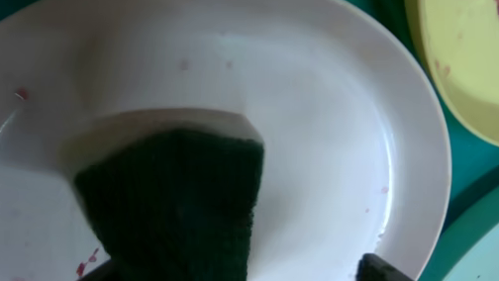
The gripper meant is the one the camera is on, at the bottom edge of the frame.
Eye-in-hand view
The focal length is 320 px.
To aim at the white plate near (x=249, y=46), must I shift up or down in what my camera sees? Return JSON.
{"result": "up"}
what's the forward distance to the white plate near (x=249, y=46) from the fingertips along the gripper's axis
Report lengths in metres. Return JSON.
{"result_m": 0.034}
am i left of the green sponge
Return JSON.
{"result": false}
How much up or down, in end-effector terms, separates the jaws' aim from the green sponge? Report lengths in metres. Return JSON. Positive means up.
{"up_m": 0.029}
